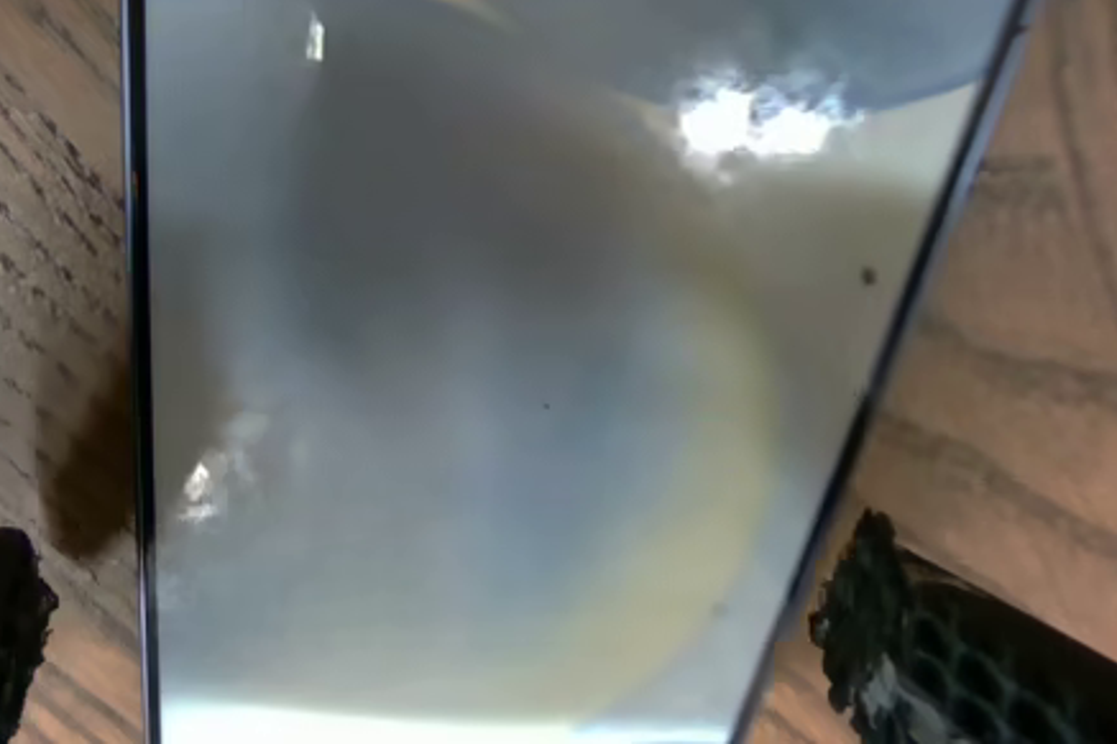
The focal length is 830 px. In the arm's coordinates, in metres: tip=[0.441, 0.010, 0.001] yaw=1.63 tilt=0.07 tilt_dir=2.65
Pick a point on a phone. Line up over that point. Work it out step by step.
Phone: pixel (568, 70)
Going straight down, the gripper lands at: (440, 553)
Gap right in the picture ≈ 0.012 m
Gap up in the picture ≈ 0.056 m
Picture right, in the arm's axes = (cos(yaw), sin(yaw)) = (cos(1.63), sin(1.63)) = (-0.059, 0.998)
Picture up, in the arm's axes = (-sin(yaw), cos(yaw)) = (-0.998, -0.059)
Move = gap right × picture right + gap up × picture up = 0.012 × (-0.059, 0.998) + 0.056 × (-0.998, -0.059) = (-0.057, 0.009) m
Goal = tip + move = (0.441, 0.010) + (-0.057, 0.009) = (0.384, 0.019) m
Length of the move = √((-0.057)² + 0.009²) = 0.058 m
Lined up before moving (within 0.02 m)? 0.058 ≥ 0.02, so no
